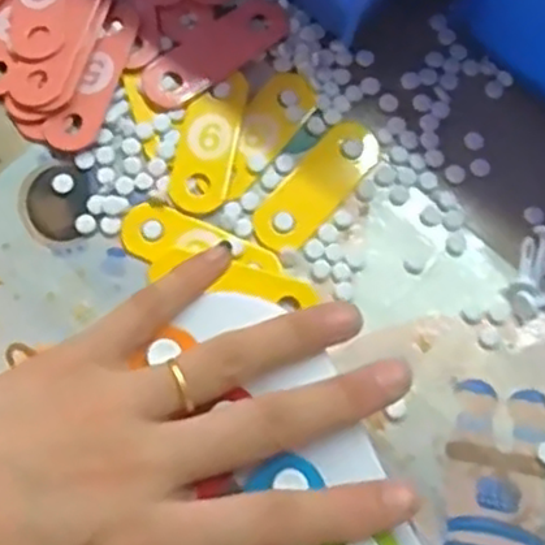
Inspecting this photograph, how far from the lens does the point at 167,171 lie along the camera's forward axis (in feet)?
1.058

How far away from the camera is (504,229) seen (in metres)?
0.329

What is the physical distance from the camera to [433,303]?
320 millimetres

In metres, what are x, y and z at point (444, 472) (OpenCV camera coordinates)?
(0.060, 0.069, 0.303)

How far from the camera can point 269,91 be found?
1.102ft

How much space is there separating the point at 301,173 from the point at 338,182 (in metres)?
0.015

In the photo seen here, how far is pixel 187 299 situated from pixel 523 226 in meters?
0.138

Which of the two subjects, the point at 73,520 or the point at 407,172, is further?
the point at 407,172

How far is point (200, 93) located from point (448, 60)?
106 mm

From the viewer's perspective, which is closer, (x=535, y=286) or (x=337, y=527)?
(x=337, y=527)

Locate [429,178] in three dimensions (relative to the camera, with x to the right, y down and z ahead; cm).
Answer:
(6.3, -3.8, 33.2)

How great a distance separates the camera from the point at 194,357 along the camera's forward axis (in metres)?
0.258

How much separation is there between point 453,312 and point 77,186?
0.500 feet

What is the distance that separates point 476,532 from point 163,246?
150mm

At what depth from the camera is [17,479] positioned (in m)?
0.227

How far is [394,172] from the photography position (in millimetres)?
332

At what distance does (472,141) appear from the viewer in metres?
0.337

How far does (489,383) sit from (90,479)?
15.2cm

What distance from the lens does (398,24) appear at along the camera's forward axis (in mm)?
352

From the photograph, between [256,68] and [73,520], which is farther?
[256,68]

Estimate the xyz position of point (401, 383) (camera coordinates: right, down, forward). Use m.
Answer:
(0.041, 0.035, 0.273)
